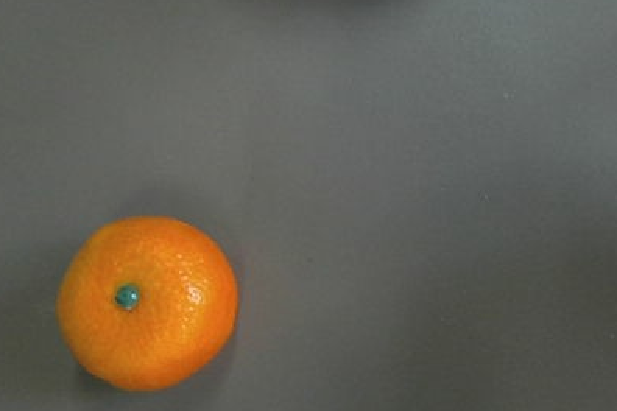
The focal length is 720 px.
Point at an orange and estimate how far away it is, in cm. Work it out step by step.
Position in the image: (148, 290)
Endpoints: (86, 242), (206, 362)
Apparent span = √((206 - 86)² + (362 - 242)²) = 170 px
Real span ≈ 7.0 cm
Distance = focal length × real span / apparent span = 720 × 7.0 / 170 = 29.6 cm
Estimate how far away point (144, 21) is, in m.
0.376
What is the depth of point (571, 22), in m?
0.359
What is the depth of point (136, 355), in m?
0.284
